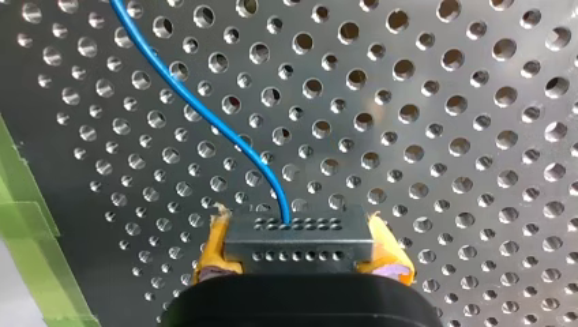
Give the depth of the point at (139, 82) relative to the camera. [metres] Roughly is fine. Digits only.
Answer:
0.20
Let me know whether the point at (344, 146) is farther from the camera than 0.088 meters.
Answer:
yes
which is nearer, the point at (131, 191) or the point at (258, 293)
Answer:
point at (258, 293)
